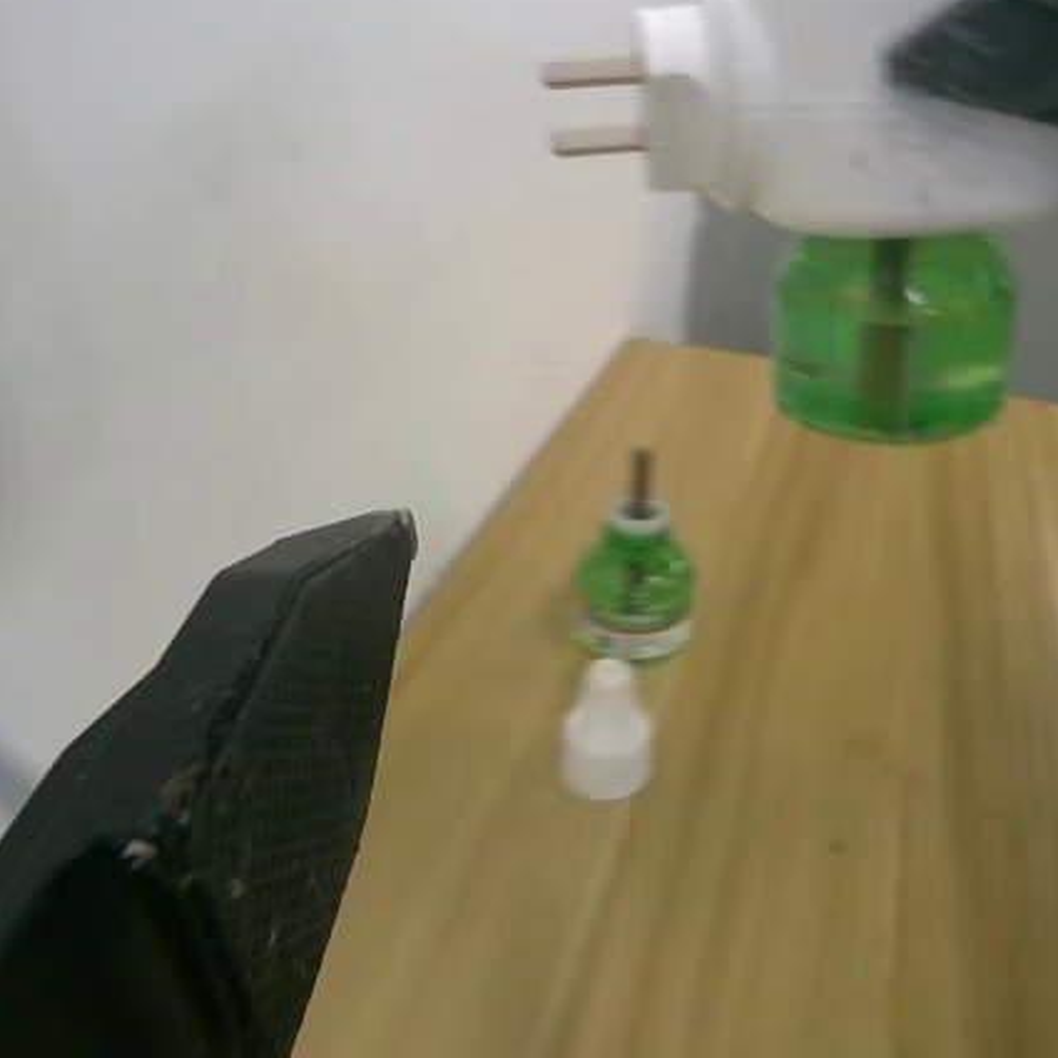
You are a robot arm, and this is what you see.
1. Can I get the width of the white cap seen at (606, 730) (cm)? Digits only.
2.8
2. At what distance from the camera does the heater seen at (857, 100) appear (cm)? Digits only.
13.1
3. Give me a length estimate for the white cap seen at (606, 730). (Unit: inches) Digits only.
1.7
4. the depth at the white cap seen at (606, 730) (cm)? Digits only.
29.3
